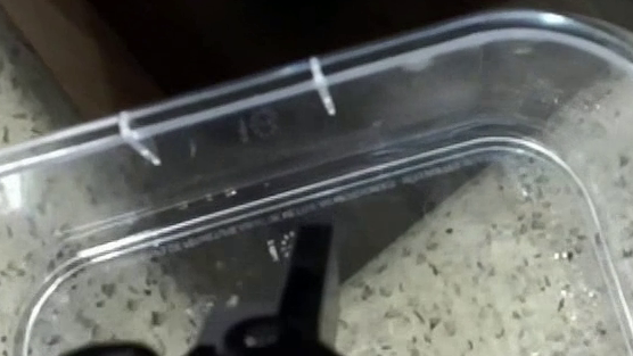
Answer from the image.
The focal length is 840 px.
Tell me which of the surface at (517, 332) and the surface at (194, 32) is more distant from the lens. The surface at (194, 32)
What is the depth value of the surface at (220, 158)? Around 8.2 inches
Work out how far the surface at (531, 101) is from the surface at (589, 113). Around 0.7 inches
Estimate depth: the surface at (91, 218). Around 9.1 inches
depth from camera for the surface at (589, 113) Around 8.7 inches
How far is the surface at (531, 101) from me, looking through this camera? Around 8.6 inches
